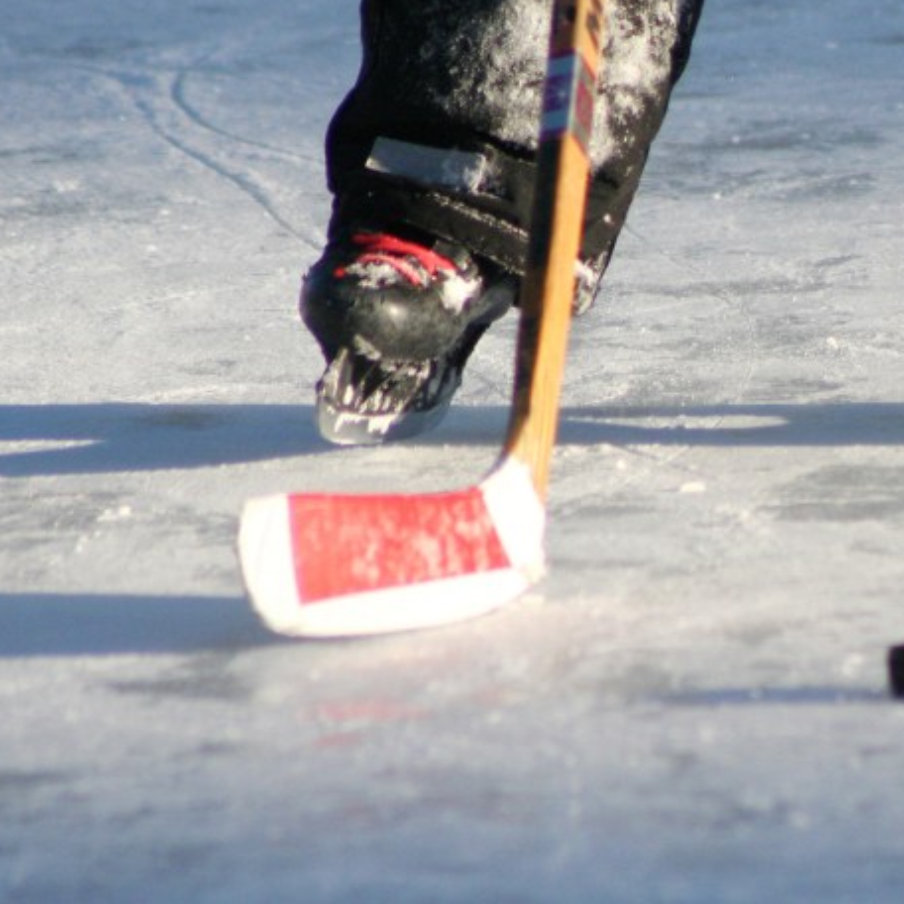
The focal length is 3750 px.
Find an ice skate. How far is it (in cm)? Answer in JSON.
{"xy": [397, 332], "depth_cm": 233.9}
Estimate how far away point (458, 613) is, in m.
1.97
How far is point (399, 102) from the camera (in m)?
2.43
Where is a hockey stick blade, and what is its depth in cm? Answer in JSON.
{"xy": [391, 556], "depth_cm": 195.0}
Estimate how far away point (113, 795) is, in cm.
175.0
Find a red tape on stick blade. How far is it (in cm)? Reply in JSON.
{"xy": [387, 540], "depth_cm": 195.2}
